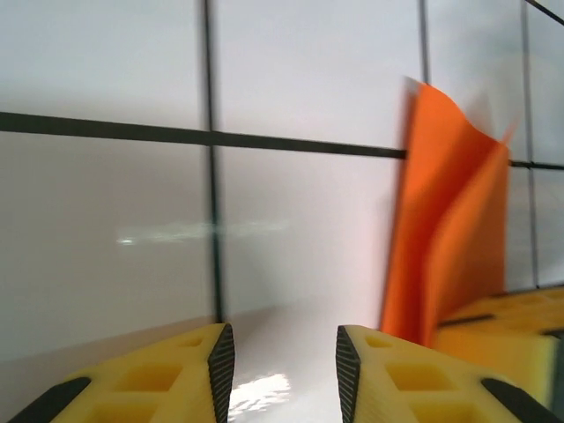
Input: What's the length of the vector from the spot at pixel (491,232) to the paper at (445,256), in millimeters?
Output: 44 mm
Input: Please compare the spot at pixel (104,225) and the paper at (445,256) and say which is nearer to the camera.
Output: The spot at pixel (104,225)
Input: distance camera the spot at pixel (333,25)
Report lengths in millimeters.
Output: 122 mm
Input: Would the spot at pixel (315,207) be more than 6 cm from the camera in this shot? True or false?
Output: True
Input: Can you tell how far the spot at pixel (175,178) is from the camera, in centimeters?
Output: 9.0 cm
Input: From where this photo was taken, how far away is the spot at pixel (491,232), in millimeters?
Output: 176 mm
